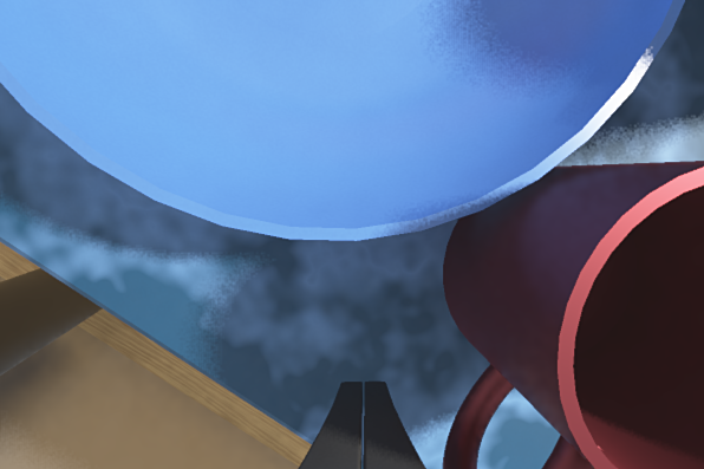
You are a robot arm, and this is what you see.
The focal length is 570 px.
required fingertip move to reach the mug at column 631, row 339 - Right: 3.4 in, up: 0.4 in and forward: 0.4 in
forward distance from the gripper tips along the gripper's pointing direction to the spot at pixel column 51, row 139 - 1.1 in
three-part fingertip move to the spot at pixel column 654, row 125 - Right: 3.8 in, up: 2.7 in and forward: 1.9 in
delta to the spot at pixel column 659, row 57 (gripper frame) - Right: 3.8 in, up: 3.5 in and forward: 2.2 in
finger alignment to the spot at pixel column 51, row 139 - Left: 3.6 in and up: 2.8 in
